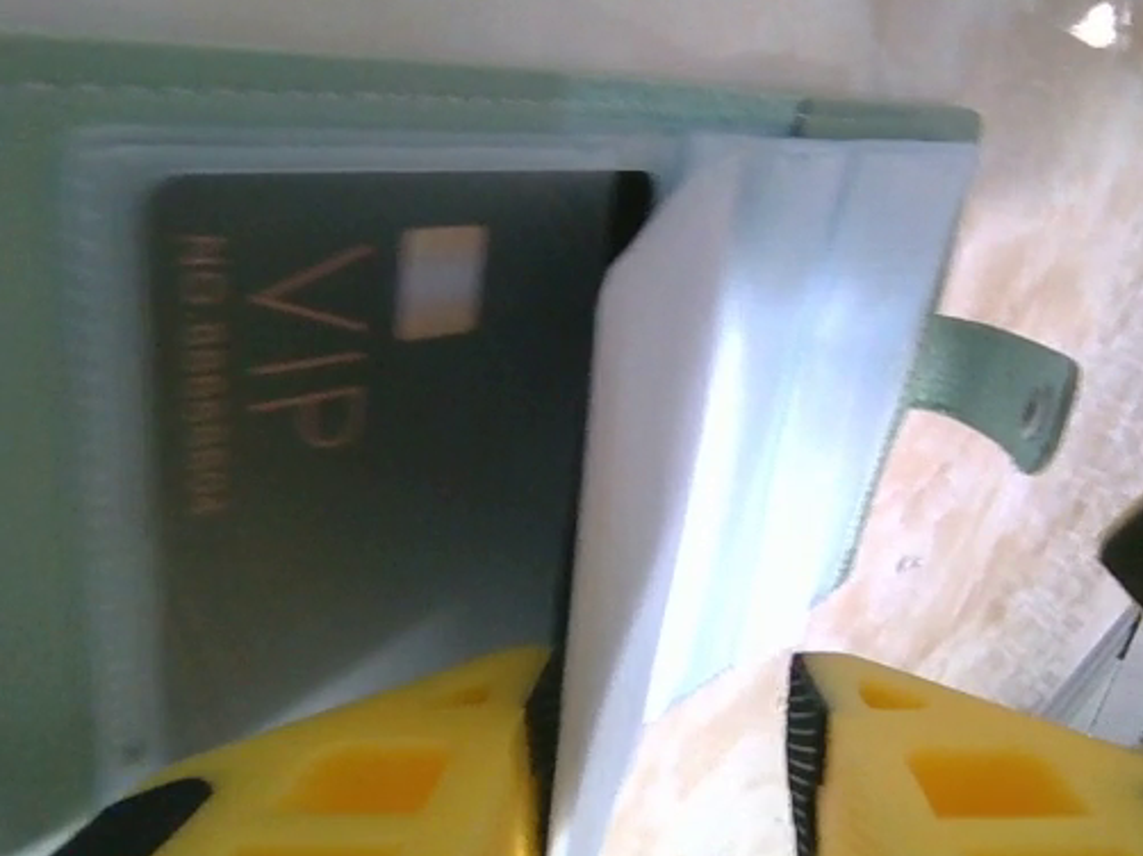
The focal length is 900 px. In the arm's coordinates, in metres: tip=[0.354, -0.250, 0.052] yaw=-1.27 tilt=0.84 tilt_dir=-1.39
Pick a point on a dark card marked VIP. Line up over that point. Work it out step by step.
Dark card marked VIP: pixel (349, 472)
Going straight down, the gripper lands at: (509, 563)
Offset right in the image ~ -0.017 m
Offset up in the image ~ 0.023 m
Image right, in the arm's axes = (cos(yaw), sin(yaw)) = (cos(-1.27), sin(-1.27)) = (0.296, -0.955)
Image up, in the arm's axes = (-sin(yaw), cos(yaw)) = (0.955, 0.296)
Move = offset right * image right + offset up * image up = -0.017 * (0.296, -0.955) + 0.023 * (0.955, 0.296) = (0.017, 0.023) m
New position = tip + move = (0.354, -0.250) + (0.017, 0.023) = (0.371, -0.227) m
Length of the move = sqrt(0.017**2 + 0.023**2) = 0.029 m
Lined up before the move (within 0.02 m)? 0.029 >= 0.02, so no
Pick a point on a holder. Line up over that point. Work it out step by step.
Holder: pixel (28, 383)
Going straight down, the gripper lands at: (509, 563)
Offset right in the image ~ -0.038 m
Offset up in the image ~ 0.043 m
Image right, in the arm's axes = (cos(yaw), sin(yaw)) = (cos(-1.27), sin(-1.27)) = (0.296, -0.955)
Image up, in the arm's axes = (-sin(yaw), cos(yaw)) = (0.955, 0.296)
Move = offset right * image right + offset up * image up = -0.038 * (0.296, -0.955) + 0.043 * (0.955, 0.296) = (0.030, 0.049) m
New position = tip + move = (0.354, -0.250) + (0.030, 0.049) = (0.384, -0.201) m
Length of the move = sqrt(0.030**2 + 0.049**2) = 0.057 m
Lined up before the move (within 0.02 m)? 0.057 >= 0.02, so no
